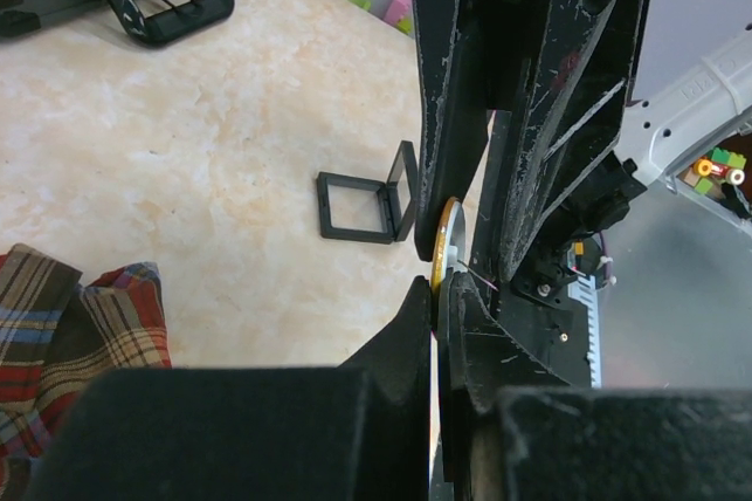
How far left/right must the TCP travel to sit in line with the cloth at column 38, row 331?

22.0 cm to the left.

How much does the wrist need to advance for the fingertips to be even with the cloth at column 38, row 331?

4.6 cm.

